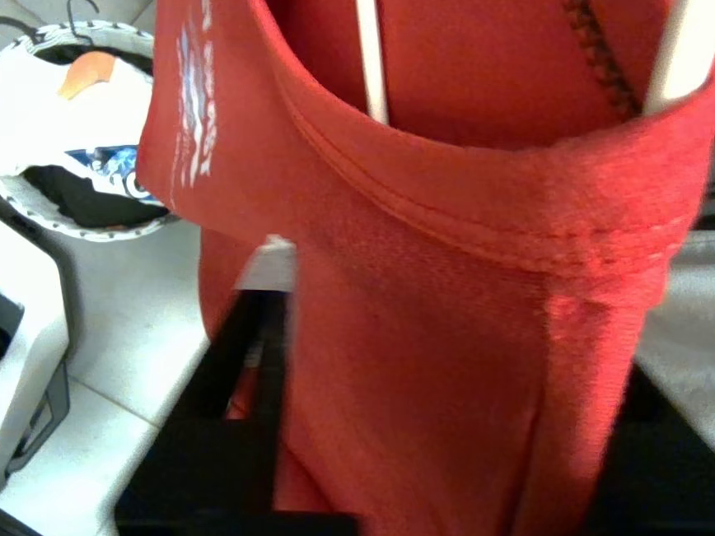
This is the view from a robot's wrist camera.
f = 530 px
the spot at (133, 431) distance to camera ... 1.25 m
depth order the spot at (19, 123) vs the spot at (70, 439) - farther ... The spot at (70, 439)
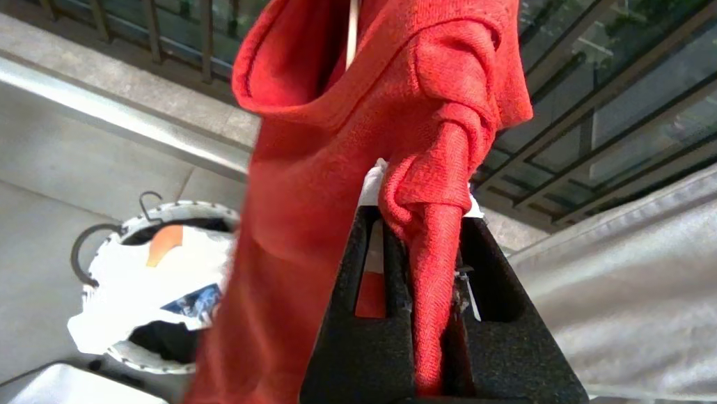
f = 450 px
the spot at (553, 93) distance to camera ... 0.93 m
depth order the spot at (59, 207) vs the spot at (566, 134) - farther ... The spot at (59, 207)
